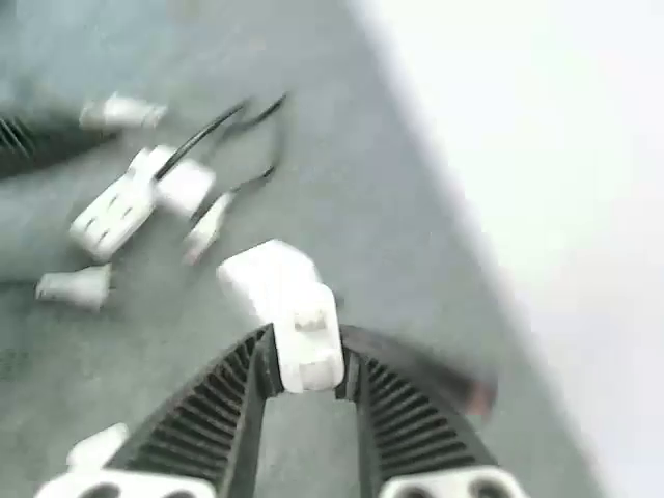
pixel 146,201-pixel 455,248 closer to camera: Pixel 146,201.
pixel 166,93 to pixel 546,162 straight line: 0.33 metres.
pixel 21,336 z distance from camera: 0.29 metres.
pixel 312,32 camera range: 0.46 metres.
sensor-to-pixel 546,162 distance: 0.42 metres.
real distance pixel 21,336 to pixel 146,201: 0.12 metres.
